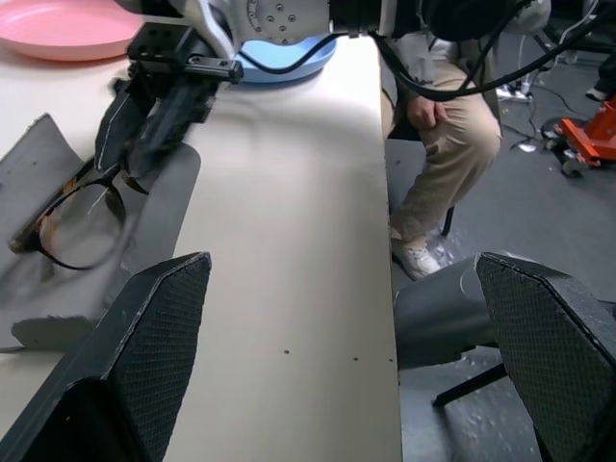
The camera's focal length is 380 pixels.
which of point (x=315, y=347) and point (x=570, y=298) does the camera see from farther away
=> Point (x=315, y=347) is further away.
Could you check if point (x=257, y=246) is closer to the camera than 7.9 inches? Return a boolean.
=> False
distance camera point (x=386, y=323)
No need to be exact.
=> Somewhere near 9 inches.
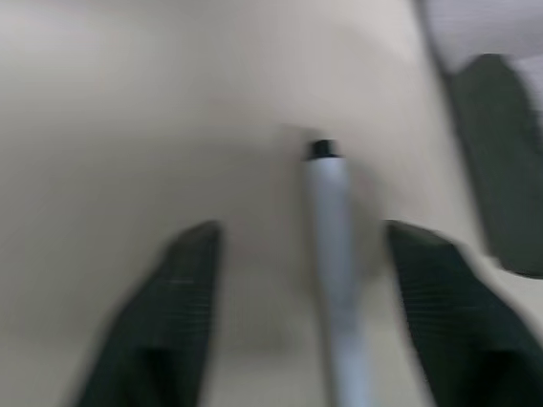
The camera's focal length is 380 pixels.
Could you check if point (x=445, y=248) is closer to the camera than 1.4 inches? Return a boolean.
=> False
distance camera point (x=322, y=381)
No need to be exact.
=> Somewhere near 4 inches.
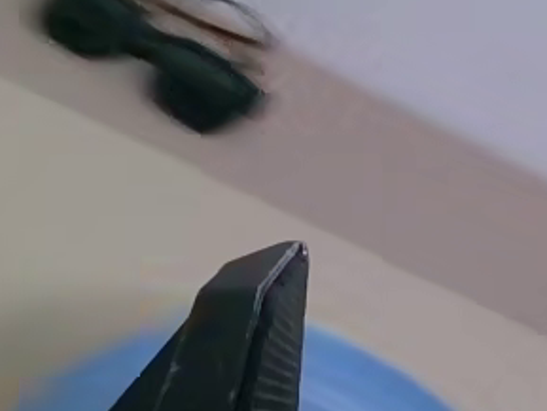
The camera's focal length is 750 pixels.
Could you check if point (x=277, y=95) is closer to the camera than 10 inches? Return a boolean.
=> False
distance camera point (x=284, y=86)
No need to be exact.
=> Somewhere near 22 inches.
